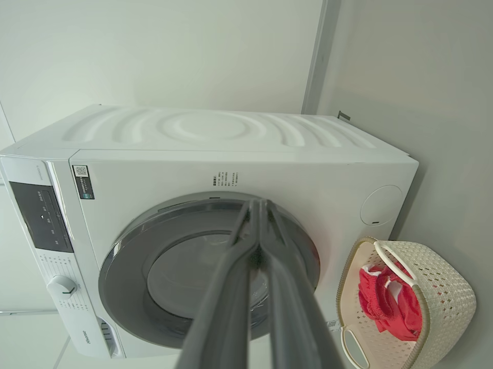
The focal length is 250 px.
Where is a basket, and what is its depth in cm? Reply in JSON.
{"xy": [442, 290], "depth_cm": 40.8}
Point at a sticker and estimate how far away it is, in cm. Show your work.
Location: (82, 178)
Edges: (79, 165), (87, 199)
Size in pixels = sqrt((87 - 79)^2 + (199 - 165)^2) = 35 px
Real size: about 6.1 cm
Depth = focal length * real size / size in pixels = 250 * 6.1 / 35 = 43.6 cm
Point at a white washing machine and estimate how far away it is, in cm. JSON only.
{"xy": [132, 180], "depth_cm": 43.2}
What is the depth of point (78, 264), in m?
0.501
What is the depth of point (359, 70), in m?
0.827
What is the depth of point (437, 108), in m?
0.533
